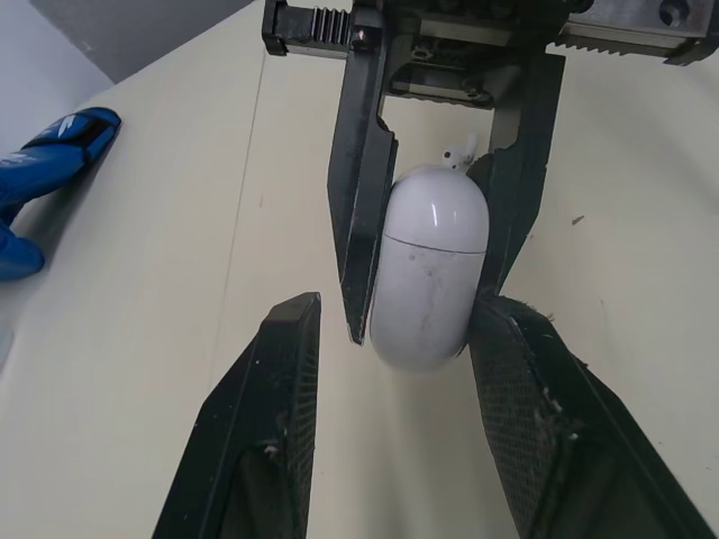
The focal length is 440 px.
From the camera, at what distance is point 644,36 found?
0.100 meters

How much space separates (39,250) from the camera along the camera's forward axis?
20.58 inches

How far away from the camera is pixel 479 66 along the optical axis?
0.388 ft

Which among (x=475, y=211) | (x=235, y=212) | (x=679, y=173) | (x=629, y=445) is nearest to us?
(x=629, y=445)

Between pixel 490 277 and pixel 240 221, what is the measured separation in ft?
0.911

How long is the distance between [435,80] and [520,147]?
3.9 cm

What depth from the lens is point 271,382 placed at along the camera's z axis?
0.065 meters

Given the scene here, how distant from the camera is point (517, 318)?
75 mm

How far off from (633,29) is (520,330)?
7.8 centimetres

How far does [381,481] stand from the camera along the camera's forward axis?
0.186 meters

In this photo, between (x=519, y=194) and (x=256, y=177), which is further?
(x=256, y=177)

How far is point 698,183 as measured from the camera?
7.52 inches

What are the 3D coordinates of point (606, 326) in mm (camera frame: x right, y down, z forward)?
(101, 22, 177)

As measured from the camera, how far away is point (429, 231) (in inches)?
3.23

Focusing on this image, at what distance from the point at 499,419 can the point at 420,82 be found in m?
0.098

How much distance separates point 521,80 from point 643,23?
0.027 metres

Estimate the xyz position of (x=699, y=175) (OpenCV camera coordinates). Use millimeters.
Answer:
(153, -43, 192)

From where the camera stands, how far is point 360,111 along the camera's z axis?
105 mm

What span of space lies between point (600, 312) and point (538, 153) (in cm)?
10.5

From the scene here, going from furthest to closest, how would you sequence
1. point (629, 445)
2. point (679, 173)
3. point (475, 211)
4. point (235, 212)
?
point (235, 212), point (679, 173), point (475, 211), point (629, 445)

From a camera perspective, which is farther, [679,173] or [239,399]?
[679,173]

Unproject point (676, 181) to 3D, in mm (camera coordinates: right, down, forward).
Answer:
(145, -41, 196)

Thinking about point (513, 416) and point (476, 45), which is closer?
point (513, 416)
